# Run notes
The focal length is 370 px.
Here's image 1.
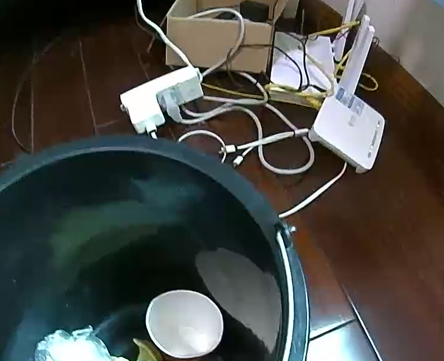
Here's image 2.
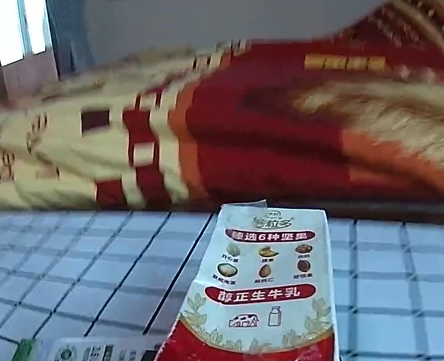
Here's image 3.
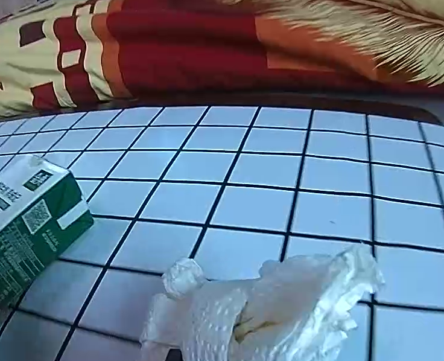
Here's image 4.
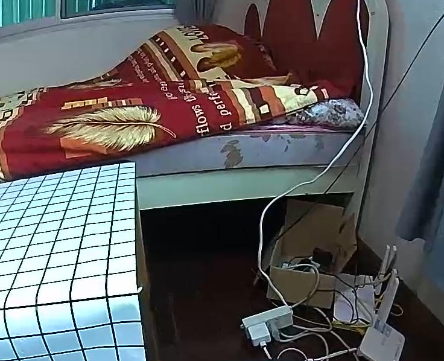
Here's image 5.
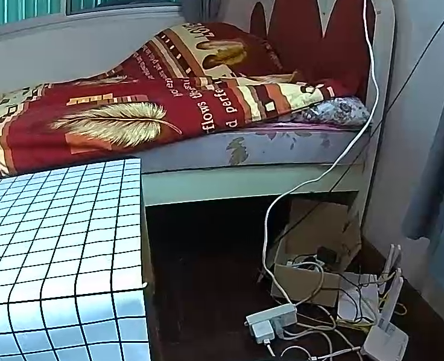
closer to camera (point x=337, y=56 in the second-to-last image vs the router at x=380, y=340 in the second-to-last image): The router at x=380, y=340 in the second-to-last image
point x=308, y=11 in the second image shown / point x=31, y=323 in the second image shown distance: 179.4 cm
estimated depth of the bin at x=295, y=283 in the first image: 18.6 cm
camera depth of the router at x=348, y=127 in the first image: 57.7 cm
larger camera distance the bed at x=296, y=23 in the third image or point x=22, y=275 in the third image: The bed at x=296, y=23 in the third image
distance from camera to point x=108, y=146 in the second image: 44.4 cm
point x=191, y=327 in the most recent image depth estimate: 94.6 cm
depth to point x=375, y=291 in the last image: 103.9 cm
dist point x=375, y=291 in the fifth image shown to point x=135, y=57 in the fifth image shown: 175.6 cm
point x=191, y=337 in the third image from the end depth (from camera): 10.2 cm
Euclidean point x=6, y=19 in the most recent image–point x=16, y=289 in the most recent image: 238.8 cm
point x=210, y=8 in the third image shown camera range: 37.4 cm
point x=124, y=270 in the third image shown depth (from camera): 18.9 cm
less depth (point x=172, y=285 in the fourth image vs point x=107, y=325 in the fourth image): Point x=107, y=325 in the fourth image
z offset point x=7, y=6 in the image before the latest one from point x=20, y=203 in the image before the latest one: 132.3 cm
